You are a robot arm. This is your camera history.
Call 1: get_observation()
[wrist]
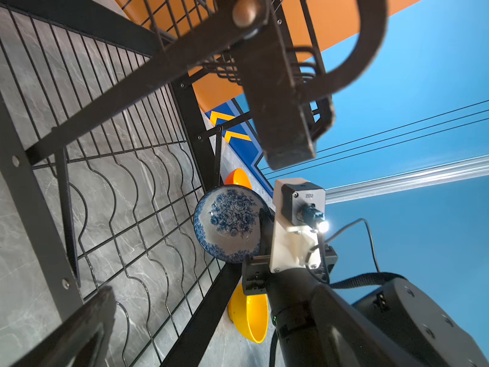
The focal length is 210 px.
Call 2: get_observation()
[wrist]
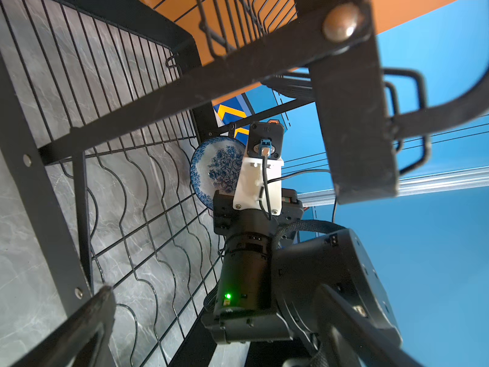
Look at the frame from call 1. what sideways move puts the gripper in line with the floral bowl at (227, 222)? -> 2.2cm right
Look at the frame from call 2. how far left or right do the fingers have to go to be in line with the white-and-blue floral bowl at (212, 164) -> 0.3cm left
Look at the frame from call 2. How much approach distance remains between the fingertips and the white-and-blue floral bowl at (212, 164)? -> 27.7cm
